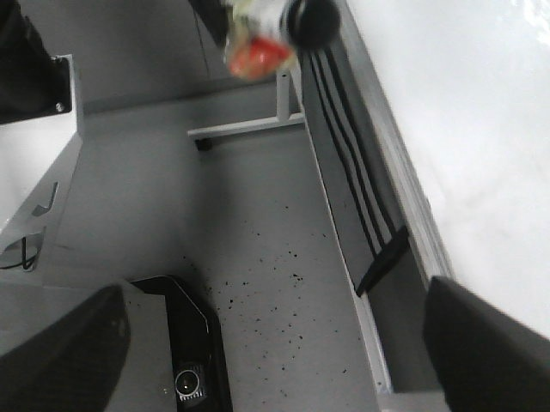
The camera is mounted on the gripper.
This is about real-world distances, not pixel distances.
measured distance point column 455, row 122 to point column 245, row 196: 95.5 centimetres
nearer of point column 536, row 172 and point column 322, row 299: Point column 536, row 172
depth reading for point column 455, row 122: 29.0 centimetres
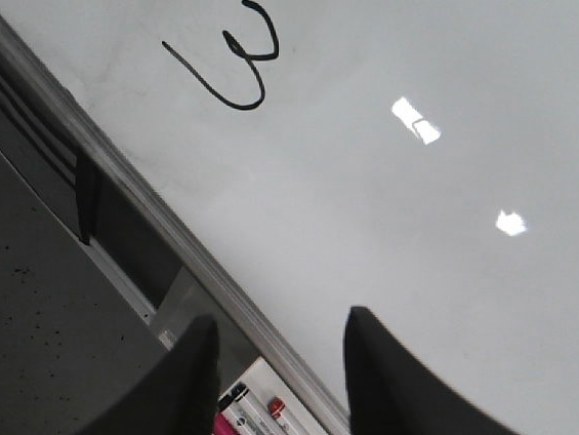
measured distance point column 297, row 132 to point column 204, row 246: 10.1 centimetres
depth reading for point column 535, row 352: 28.3 centimetres
